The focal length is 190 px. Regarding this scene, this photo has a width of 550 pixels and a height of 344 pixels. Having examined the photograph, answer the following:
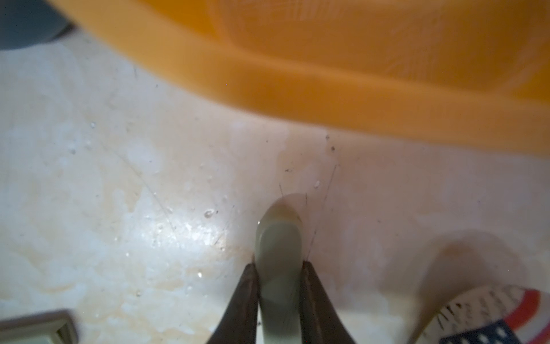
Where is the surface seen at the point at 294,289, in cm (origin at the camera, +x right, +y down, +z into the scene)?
(0.8, 5.0, 8.6)

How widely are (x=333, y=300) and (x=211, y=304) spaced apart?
66mm

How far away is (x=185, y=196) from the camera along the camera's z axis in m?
0.094

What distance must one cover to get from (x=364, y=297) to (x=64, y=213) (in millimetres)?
158

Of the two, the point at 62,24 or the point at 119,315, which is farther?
the point at 119,315

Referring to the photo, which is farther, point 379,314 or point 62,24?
point 379,314

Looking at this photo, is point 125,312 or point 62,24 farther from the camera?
point 125,312

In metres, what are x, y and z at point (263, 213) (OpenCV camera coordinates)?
(-0.006, 0.020, 0.096)

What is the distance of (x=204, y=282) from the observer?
0.101m

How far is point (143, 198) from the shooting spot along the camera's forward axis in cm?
9.4

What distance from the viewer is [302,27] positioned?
0.080m

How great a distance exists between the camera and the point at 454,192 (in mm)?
94

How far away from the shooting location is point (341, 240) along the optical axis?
0.098 m

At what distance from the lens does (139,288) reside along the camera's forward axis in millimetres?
101

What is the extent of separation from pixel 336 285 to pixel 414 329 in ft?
0.169

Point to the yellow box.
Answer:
(327, 89)

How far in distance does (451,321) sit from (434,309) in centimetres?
2.6

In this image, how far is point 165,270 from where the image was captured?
0.100 meters
